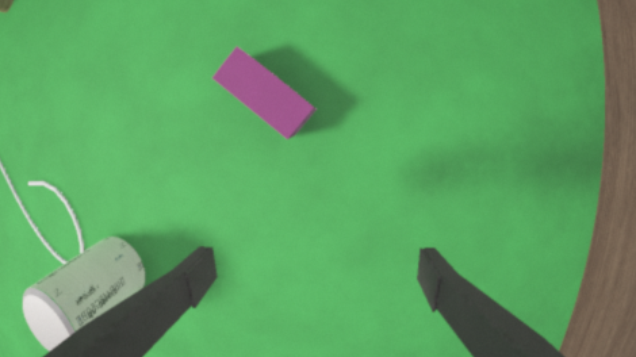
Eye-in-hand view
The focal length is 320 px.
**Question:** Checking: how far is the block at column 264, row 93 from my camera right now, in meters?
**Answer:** Looks like 0.212 m.

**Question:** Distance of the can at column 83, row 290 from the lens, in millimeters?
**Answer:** Depth: 194 mm.

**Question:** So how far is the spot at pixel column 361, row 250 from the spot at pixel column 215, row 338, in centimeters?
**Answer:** It's about 18.2 cm.

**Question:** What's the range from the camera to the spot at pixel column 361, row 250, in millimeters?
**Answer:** About 270 mm.

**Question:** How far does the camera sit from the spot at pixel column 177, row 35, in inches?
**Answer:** The camera is 9.6 in from the spot at pixel column 177, row 35.

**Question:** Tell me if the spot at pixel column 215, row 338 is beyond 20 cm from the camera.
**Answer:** yes

